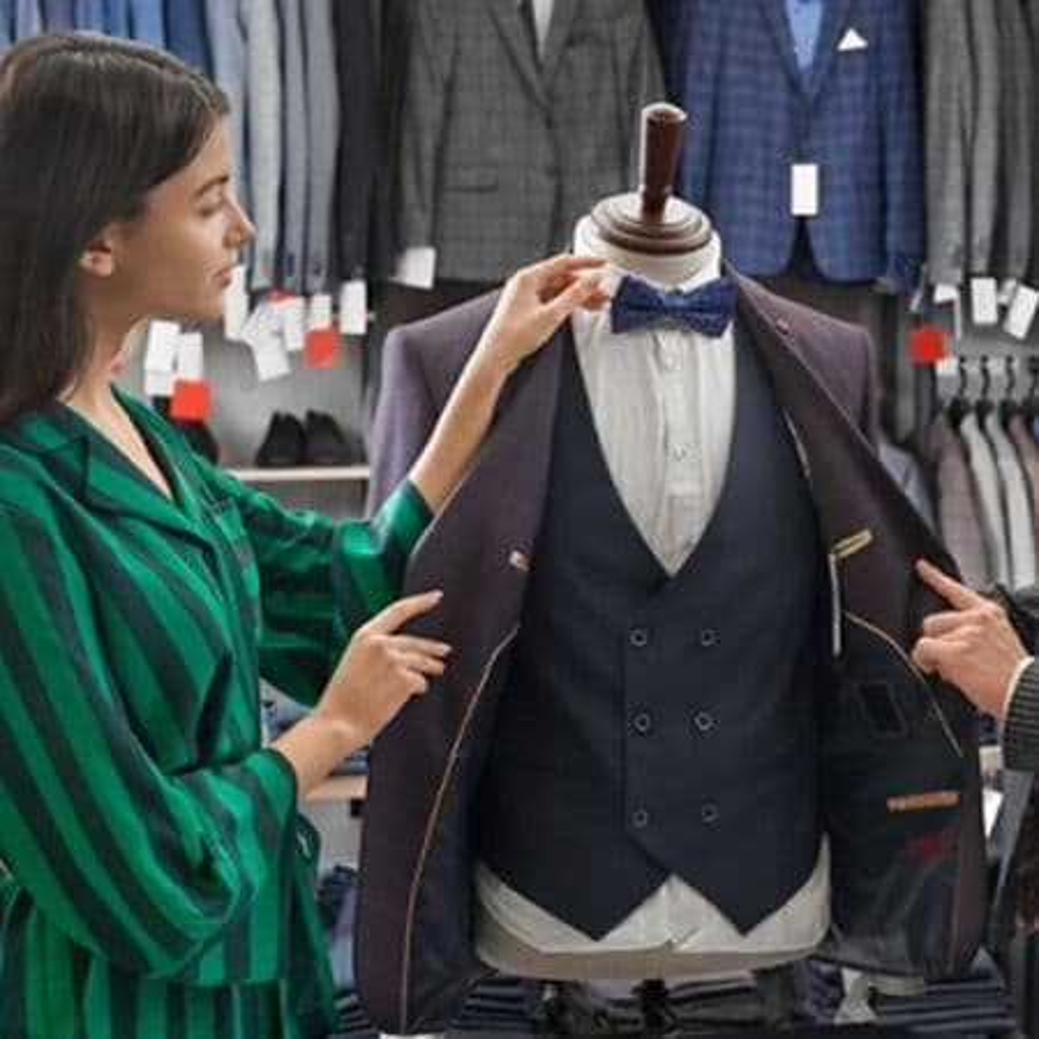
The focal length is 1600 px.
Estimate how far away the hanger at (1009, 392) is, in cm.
363.1
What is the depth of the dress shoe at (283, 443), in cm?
347.3
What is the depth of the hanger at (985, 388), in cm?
362.9
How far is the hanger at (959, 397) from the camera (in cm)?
357.6
